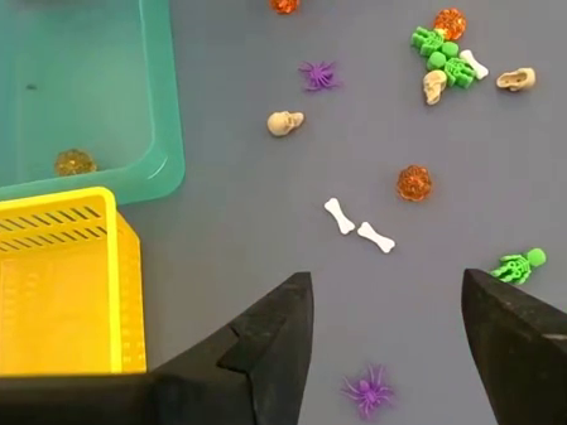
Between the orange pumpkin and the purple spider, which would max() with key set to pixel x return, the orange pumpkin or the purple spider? The purple spider.
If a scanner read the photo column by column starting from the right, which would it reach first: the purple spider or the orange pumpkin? The purple spider.
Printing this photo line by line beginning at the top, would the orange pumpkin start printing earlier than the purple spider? Yes.
